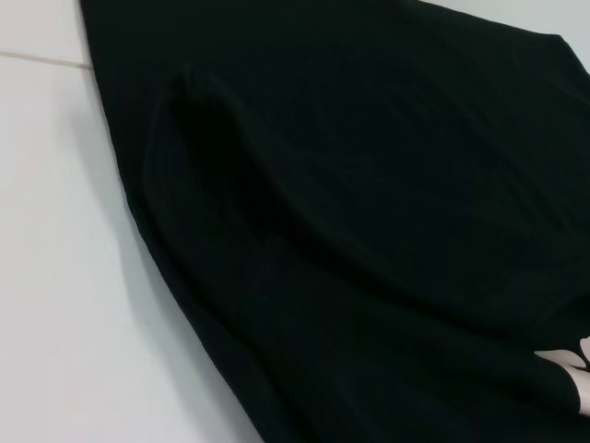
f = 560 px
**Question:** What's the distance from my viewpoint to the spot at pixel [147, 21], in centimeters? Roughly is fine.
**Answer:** 33

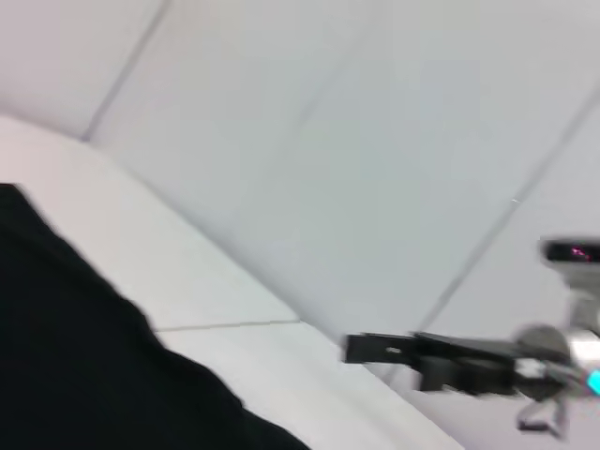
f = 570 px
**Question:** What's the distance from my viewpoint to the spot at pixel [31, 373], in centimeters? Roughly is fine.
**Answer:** 41

